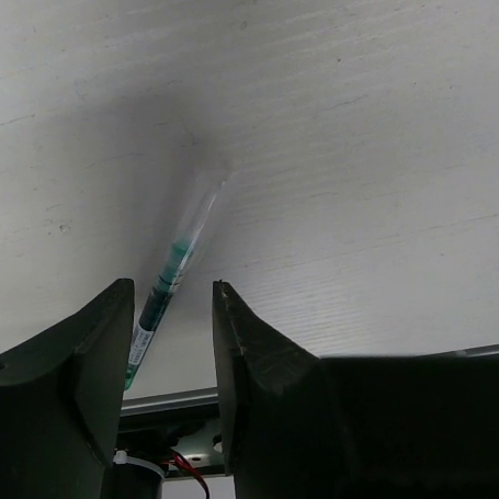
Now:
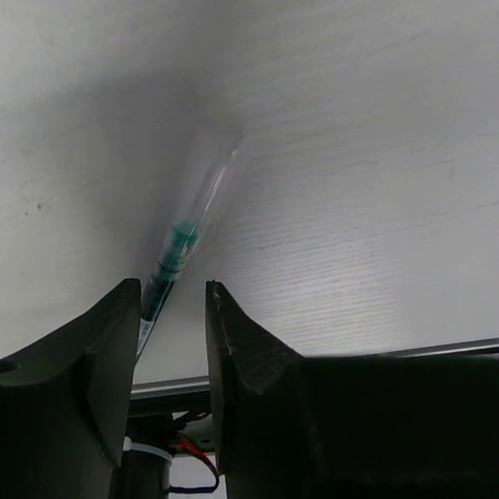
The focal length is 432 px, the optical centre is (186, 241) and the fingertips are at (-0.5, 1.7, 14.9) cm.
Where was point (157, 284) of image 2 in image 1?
[158, 296]
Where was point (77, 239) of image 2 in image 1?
[89, 256]
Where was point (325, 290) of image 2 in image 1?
[301, 304]
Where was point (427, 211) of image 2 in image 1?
[380, 234]
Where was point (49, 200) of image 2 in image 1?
[70, 221]
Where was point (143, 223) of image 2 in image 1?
[147, 241]
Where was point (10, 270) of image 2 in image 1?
[28, 284]
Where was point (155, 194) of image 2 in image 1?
[158, 217]
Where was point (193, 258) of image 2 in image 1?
[189, 273]
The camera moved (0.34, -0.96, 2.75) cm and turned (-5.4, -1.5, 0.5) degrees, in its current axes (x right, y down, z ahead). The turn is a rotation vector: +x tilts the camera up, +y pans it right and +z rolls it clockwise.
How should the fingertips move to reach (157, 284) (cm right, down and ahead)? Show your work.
In image 1: (158, 296)
Lens distortion: small
Corrected for the turn = (158, 296) rotated by (5.4, 1.5, -0.5) degrees = (170, 255)
Disparity in y = 255 - 284 = -29 px
Pixels from centre = 255 - 241 = 14 px
Depth = (focal length · move down - pixels from centre · move ahead) / disparity = (432 · (-0.96) - 14 · 2.75) / (-29) = (-414.72 - 38.5) / (-29) = -453.22 / (-29) = 15.6 cm
Right of the camera = (x - centre x) · depth / focal length = (157 - 186) · 15.6 / 432 = -1.0 cm
Down from the camera = (y - centre y) · depth / focal length = (284 - 241) · 15.6 / 432 = 1.6 cm
From the fingertips = (right, down, depth) - fingertips = (-1.0, 1.6, 15.6) - (-0.5, 1.7, 14.9) = (-0.5, -0.1, 0.7) cm
Would the fingertips close on that exact spot? maybe
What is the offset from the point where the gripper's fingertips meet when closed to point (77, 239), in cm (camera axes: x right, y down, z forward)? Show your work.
In image 1: (89, 256)
Lens distortion: small
Corrected for the turn = (89, 256) rotated by (5.4, 1.5, -0.5) degrees = (101, 216)
Disparity in x = 101 - 77 = 24 px
Pixels from centre = 101 - 186 = -85 px
Depth = (focal length · move right - pixels from centre · move ahead) / disparity = (432 · 0.34 - (-85) · 2.75) / 24 = (146.88 - (-233.75)) / 24 = 380.63 / 24 = 15.9 cm
Right of the camera = (x - centre x) · depth / focal length = (77 - 186) · 15.9 / 432 = -4.0 cm
Down from the camera = (y - centre y) · depth / focal length = (239 - 241) · 15.9 / 432 = -0.1 cm
From the fingertips = (right, down, depth) - fingertips = (-4.0, -0.1, 15.9) - (-0.5, 1.7, 14.9) = (-3.5, -1.8, 1.0) cm
Would the fingertips close on that exact spot? no
